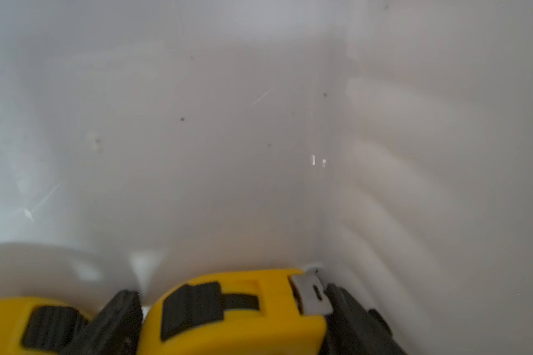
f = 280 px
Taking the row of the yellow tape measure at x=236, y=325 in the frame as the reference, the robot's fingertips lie above it.
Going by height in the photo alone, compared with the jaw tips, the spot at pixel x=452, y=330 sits lower.
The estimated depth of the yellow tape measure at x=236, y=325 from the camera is 7 centimetres.
